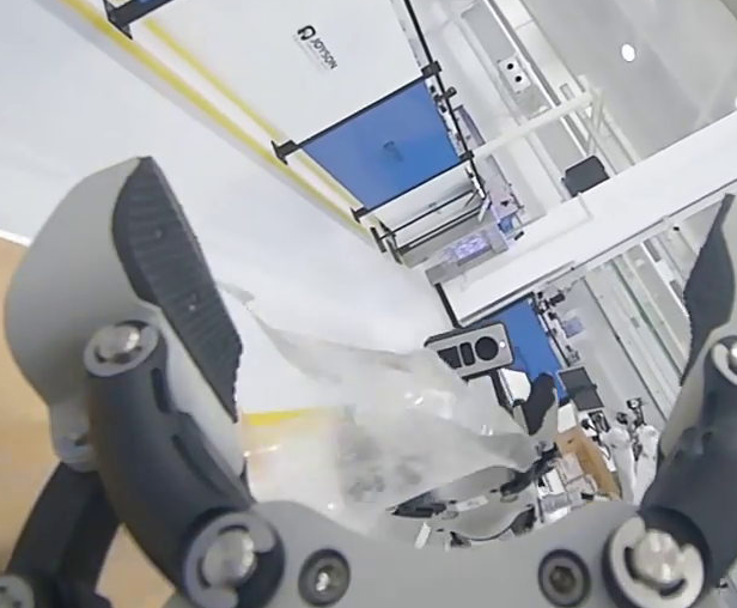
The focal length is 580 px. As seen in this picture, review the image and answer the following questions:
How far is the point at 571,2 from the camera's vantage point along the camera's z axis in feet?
26.540

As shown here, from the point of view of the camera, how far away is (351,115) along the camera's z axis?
3508 mm

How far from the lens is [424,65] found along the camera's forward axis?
3238 millimetres

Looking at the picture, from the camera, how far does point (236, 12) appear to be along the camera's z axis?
2.438 meters

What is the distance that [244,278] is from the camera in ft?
8.181

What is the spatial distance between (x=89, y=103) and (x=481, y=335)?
6.151 feet

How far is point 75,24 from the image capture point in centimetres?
196.4

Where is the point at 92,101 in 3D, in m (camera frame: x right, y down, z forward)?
(-0.925, -0.669, 1.910)

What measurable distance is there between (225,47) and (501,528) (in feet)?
8.916

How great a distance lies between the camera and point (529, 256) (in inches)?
266.45

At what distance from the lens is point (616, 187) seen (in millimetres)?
6568

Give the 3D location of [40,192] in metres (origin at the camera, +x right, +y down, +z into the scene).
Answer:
(-0.843, -0.287, 1.531)

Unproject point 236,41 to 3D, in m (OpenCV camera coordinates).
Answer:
(-0.644, -1.235, 2.613)

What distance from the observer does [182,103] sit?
8.463 feet
